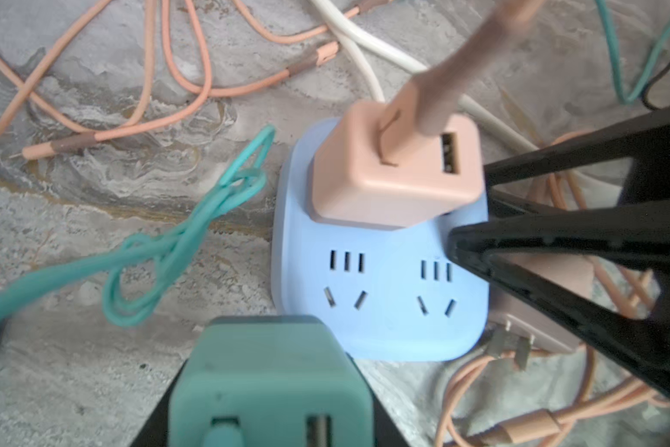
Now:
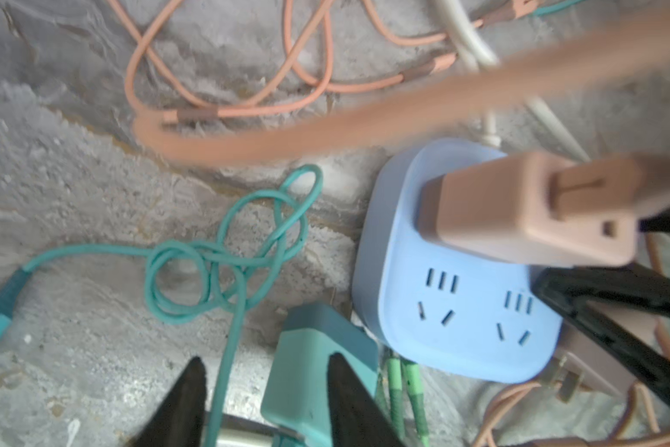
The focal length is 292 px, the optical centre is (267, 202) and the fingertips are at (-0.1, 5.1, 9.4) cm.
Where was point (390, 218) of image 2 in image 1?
[283, 206]
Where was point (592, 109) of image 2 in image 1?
[490, 71]
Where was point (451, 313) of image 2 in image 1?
[364, 294]
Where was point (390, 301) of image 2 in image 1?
[294, 293]
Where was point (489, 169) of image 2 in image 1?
[334, 132]
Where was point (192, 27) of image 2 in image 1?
[71, 60]
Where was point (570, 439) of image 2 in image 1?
[535, 413]
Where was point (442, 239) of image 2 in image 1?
[322, 214]
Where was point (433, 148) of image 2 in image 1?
[314, 129]
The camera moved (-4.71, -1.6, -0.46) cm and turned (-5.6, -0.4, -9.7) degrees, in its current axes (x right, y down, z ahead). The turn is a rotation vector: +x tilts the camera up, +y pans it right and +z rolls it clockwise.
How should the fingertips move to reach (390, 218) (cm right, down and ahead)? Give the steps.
Match in image 1: (283, 206)
Lens distortion: small
Without the rotation = (283, 206) rotated by (5.6, 0.4, 9.7) degrees = (287, 180)
Parallax in x = 287 − 390 = -103 px
Pixels from centre = 287 − 267 = 20 px
Depth = (focal length × move right − pixels from centre × move ahead) ÷ parallax = (292 × (-4.71) − 20 × (-0.46)) ÷ (-103) = (-1375.32 − (-9.2)) ÷ (-103) = -1366.12 ÷ (-103) = 13.3 cm
Right of the camera = (x − centre x) × depth ÷ focal length = (390 − 267) × 13.3 ÷ 292 = 5.6 cm
Down from the camera = (y − centre y) × depth ÷ focal length = (218 − 202) × 13.3 ÷ 292 = 0.7 cm
From the fingertips = (right, down, depth) − fingertips = (5.6, 0.7, 13.3) − (-0.1, 5.1, 9.4) = (5.7, -4.4, 3.9) cm
Is that point where the fingertips would close? no
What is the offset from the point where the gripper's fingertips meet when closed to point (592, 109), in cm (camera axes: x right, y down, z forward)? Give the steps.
Match in image 1: (490, 71)
Lens distortion: small
Without the rotation = (490, 71) rotated by (5.6, 0.4, 9.7) degrees = (526, 77)
Parallax in x = 526 − 592 = -66 px
Pixels from centre = 526 − 267 = 259 px
Depth = (focal length × move right − pixels from centre × move ahead) ÷ parallax = (292 × (-4.71) − 259 × (-0.46)) ÷ (-66) = (-1375.32 − (-119.14)) ÷ (-66) = -1256.18 ÷ (-66) = 19.0 cm
Right of the camera ≈ 21.3 cm
Down from the camera ≈ -5.8 cm
From the fingertips = (right, down, depth) − fingertips = (21.3, -5.8, 19.0) − (-0.1, 5.1, 9.4) = (21.4, -10.9, 9.6) cm
Is that point where the fingertips would close? no
